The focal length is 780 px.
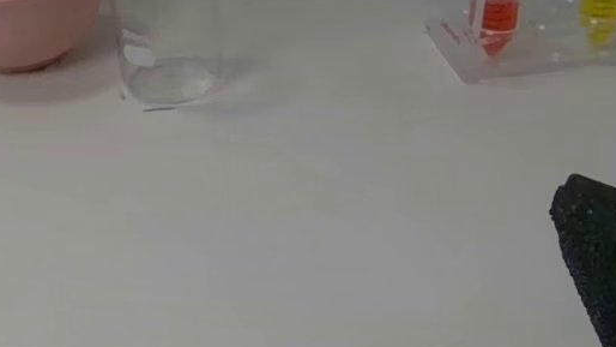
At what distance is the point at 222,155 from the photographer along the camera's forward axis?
0.49 metres

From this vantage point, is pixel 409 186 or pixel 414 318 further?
pixel 409 186

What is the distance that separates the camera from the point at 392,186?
46.4 cm

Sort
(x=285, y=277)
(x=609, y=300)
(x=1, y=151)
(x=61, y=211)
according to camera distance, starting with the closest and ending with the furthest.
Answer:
(x=609, y=300), (x=285, y=277), (x=61, y=211), (x=1, y=151)

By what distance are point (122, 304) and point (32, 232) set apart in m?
0.08

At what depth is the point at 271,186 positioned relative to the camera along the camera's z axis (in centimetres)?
46.3

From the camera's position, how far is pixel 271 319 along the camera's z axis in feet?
1.24

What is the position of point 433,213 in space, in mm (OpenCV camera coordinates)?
(68, 23, 445)

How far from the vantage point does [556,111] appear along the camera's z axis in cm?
52.8

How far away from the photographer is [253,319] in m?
0.38

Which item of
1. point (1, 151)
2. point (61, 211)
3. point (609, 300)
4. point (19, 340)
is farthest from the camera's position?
point (1, 151)

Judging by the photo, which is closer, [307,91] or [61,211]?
[61,211]

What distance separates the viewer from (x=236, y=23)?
626 mm

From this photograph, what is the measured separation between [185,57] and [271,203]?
0.15m

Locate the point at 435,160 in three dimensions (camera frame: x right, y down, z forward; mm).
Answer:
(75, -7, 484)

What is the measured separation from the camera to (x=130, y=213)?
44.0cm

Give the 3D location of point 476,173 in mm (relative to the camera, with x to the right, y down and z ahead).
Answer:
(96, 1, 474)

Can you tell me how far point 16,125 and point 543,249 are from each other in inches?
13.46

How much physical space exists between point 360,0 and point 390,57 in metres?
0.09

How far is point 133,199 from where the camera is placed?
1.478 feet

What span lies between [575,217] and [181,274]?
30.2 centimetres

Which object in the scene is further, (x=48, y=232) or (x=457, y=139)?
(x=457, y=139)

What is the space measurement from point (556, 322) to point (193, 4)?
0.30 m
